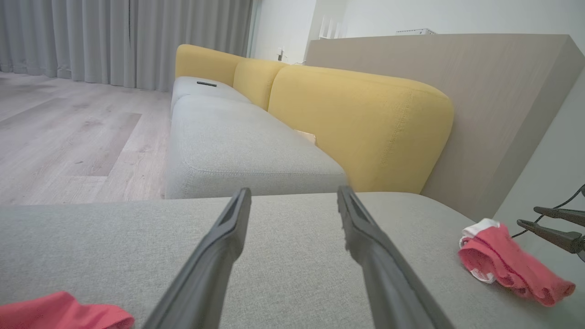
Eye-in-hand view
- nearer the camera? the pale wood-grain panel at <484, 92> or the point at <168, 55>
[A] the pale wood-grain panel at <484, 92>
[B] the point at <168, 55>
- A
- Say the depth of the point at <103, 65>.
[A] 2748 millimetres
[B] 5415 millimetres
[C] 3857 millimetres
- A
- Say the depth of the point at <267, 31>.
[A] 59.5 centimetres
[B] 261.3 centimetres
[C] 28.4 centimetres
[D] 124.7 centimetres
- B
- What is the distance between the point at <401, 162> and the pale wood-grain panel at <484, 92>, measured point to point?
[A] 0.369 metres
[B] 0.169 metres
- A
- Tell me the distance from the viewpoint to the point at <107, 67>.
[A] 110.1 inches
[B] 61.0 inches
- A
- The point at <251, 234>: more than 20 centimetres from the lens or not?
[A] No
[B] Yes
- B
